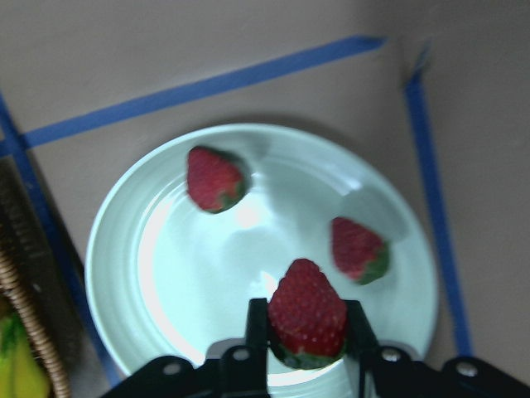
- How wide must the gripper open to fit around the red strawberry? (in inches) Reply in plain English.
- The width across the red strawberry works out to 1 inch.
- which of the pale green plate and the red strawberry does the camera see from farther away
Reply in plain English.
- Of the pale green plate and the red strawberry, the more remote from the camera is the pale green plate.
